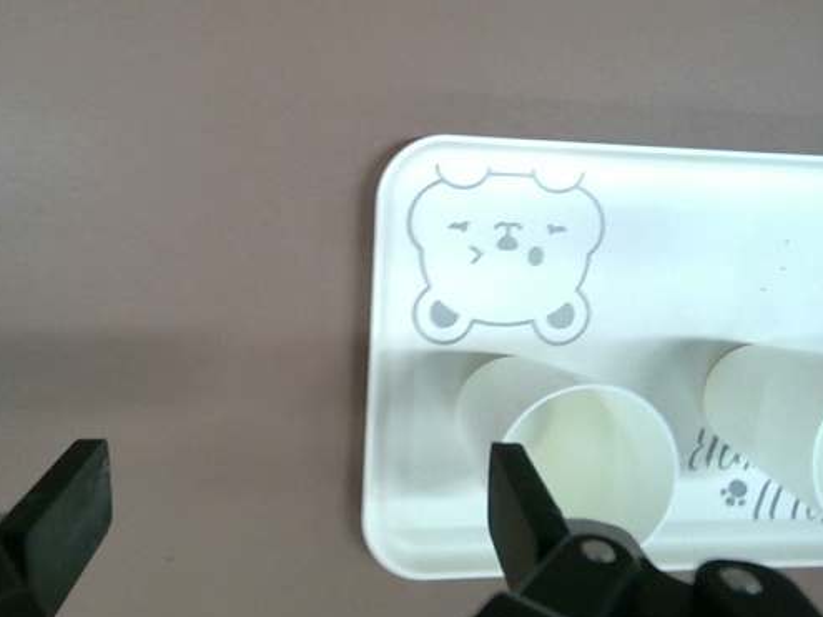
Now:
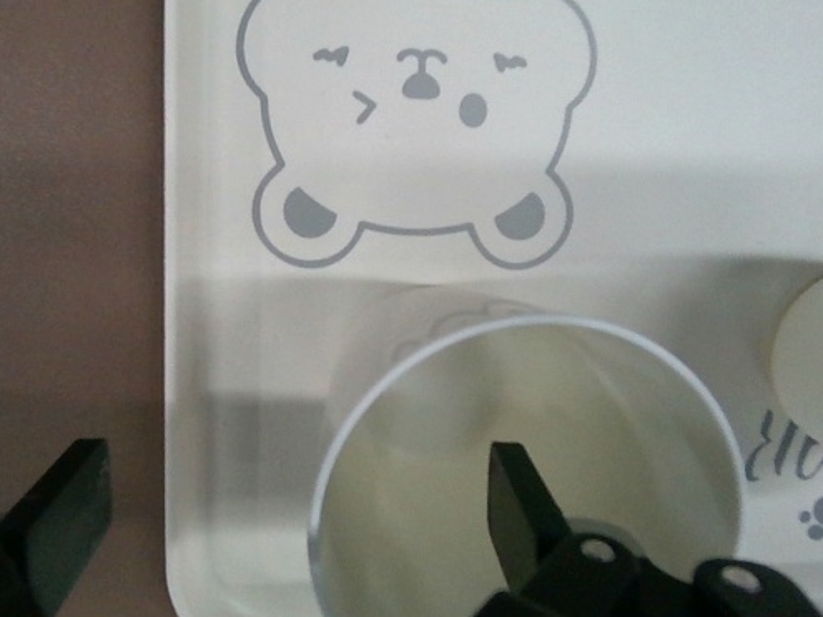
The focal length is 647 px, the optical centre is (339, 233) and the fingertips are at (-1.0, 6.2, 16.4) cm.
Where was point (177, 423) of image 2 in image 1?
[371, 432]
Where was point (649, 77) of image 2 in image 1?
[634, 237]
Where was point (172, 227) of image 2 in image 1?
[375, 323]
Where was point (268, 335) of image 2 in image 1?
[420, 382]
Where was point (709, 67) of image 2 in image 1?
[667, 231]
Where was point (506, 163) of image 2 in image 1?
[553, 285]
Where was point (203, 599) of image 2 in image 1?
[381, 537]
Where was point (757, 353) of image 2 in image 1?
[695, 395]
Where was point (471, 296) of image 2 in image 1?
[533, 362]
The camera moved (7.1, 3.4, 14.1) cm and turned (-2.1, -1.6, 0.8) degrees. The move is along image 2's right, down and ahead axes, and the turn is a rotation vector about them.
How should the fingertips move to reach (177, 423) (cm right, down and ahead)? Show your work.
Match in image 1: (371, 432)
Lens distortion: small
With the camera's turn undone = (371, 432) rotated by (2.1, 1.6, -0.8) degrees = (391, 406)
Parallax in x = 391 - 177 = 214 px
Pixels from centre = 391 - 339 = 52 px
Depth = (focal length * move right - pixels from centre * move ahead) / parallax = (647 * 7.1 - 52 * 14.1) / 214 = (4593.7 - 733.2) / 214 = 3860.5 / 214 = 18.0 cm
Right of the camera = (x - centre x) * depth / focal length = (177 - 339) * 18.0 / 647 = -4.5 cm
Down from the camera = (y - centre y) * depth / focal length = (423 - 233) * 18.0 / 647 = 5.3 cm
Offset = (right, down, depth) - fingertips = (-4.5, 5.3, 18.0) - (-1.0, 6.2, 16.4) = (-3.5, -0.9, 1.6) cm
Between the fingers? no
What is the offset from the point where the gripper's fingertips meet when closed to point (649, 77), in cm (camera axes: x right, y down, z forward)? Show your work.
Match in image 1: (634, 237)
Lens distortion: small
With the camera's turn undone = (634, 237) rotated by (2.1, 1.6, -0.8) degrees = (656, 209)
Parallax in y = 209 - 77 = 132 px
Pixels from centre = 209 - 233 = -24 px
Depth = (focal length * move down - pixels from centre * move ahead) / parallax = (647 * 3.4 - (-24) * 14.1) / 132 = (2199.8 - (-338.4)) / 132 = 2538.2 / 132 = 19.2 cm
Right of the camera = (x - centre x) * depth / focal length = (649 - 339) * 19.2 / 647 = 9.2 cm
Down from the camera = (y - centre y) * depth / focal length = (77 - 233) * 19.2 / 647 = -4.6 cm
Offset = (right, down, depth) - fingertips = (9.2, -4.6, 19.2) - (-1.0, 6.2, 16.4) = (10.2, -10.8, 2.8) cm
Between the fingers? no
